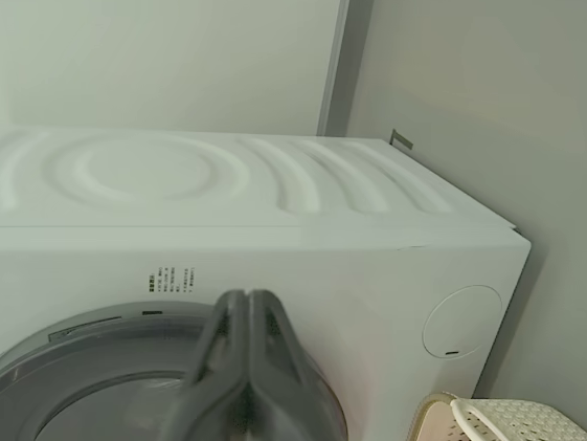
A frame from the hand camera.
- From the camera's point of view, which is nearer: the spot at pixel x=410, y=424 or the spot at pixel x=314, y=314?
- the spot at pixel x=314, y=314
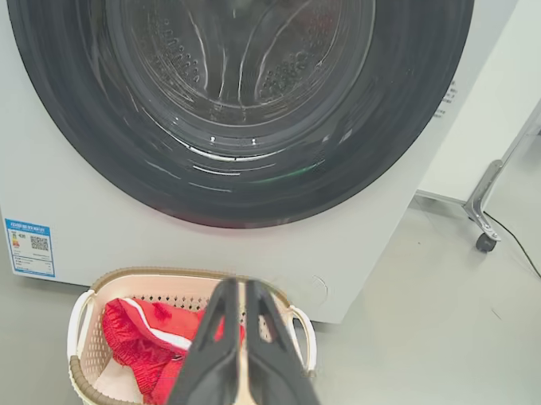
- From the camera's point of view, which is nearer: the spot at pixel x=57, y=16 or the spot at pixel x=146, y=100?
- the spot at pixel x=57, y=16
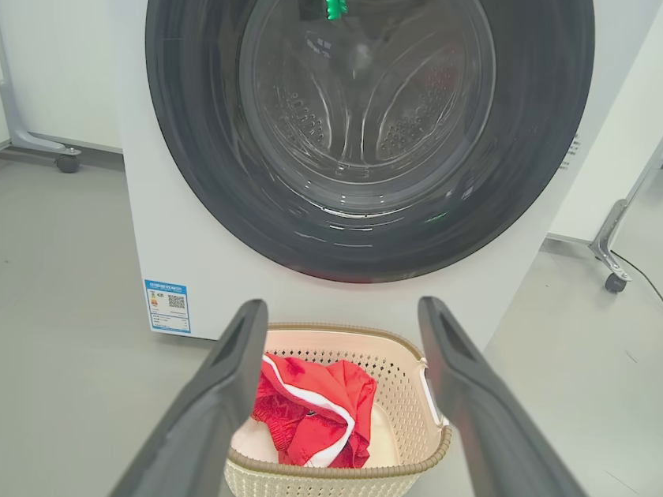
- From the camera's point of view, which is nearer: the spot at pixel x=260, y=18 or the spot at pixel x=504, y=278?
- the spot at pixel x=260, y=18
